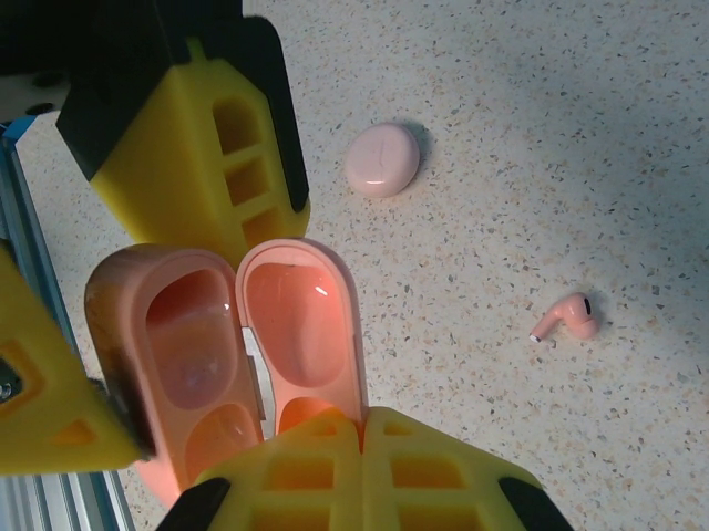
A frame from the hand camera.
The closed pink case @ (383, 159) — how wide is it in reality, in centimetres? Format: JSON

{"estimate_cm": 5}

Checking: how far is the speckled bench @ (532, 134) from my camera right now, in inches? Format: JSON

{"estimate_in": 10}

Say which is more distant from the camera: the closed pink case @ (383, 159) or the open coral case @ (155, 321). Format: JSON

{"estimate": "closed pink case"}

